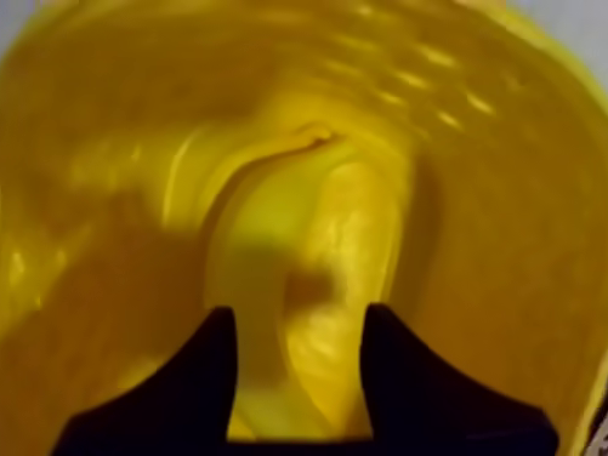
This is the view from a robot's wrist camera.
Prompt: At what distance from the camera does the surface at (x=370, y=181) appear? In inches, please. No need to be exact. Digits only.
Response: 8

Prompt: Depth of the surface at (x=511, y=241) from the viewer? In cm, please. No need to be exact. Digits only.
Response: 17

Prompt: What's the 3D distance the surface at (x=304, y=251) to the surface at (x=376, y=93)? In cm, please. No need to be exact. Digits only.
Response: 8

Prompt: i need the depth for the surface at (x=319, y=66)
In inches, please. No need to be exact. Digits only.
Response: 7

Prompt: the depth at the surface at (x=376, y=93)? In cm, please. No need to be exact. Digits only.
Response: 19

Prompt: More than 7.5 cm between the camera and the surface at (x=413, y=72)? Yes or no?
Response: Yes

